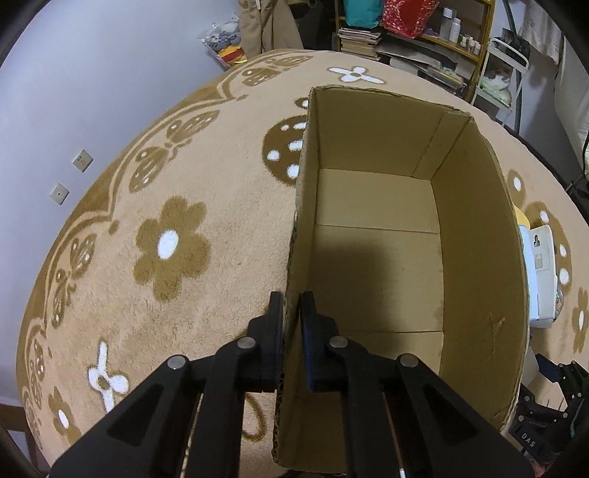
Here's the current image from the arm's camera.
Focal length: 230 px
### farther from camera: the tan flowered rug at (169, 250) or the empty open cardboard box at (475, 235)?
Looks like the tan flowered rug.

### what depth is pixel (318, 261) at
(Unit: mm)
About 207 millimetres.

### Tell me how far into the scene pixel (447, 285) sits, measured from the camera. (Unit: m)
Looks like 0.176 metres.

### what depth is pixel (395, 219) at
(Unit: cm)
The depth is 21.3 centimetres.

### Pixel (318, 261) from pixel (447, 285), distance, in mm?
About 130 millimetres.

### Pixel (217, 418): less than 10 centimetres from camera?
Yes.

